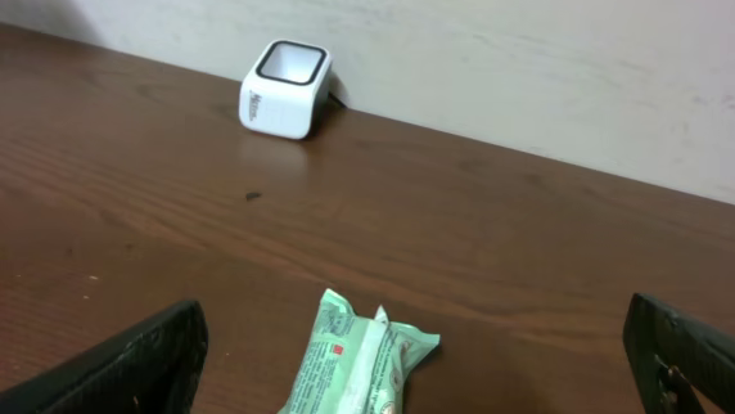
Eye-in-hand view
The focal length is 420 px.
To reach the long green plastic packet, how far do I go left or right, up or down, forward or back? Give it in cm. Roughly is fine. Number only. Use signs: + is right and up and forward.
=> (-3, -11, 10)
